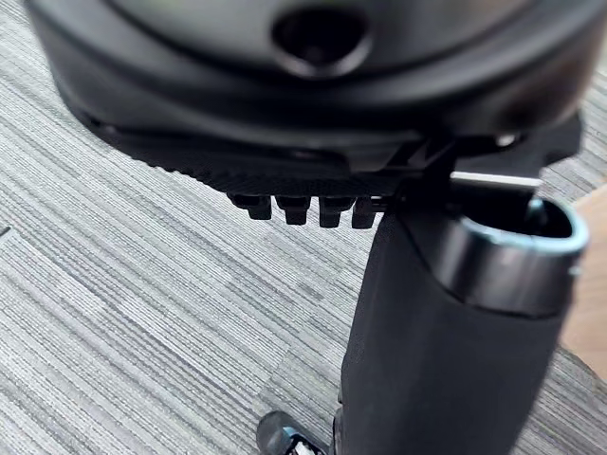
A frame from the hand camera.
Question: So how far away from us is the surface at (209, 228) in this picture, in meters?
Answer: 0.488 meters.

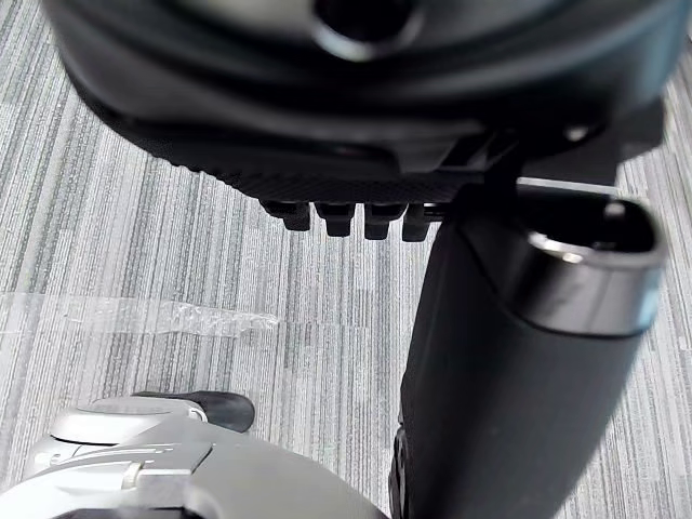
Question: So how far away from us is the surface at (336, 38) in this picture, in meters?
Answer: 0.039 meters.

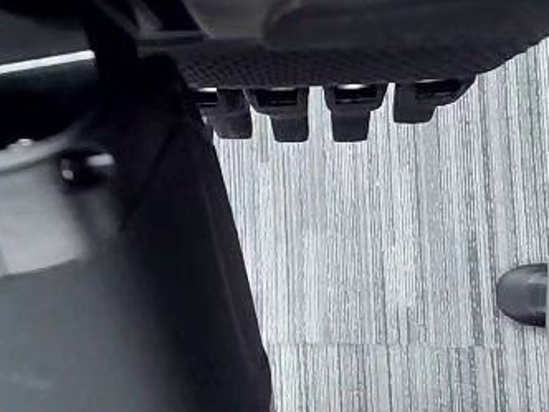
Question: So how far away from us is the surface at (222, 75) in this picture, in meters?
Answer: 0.073 meters.

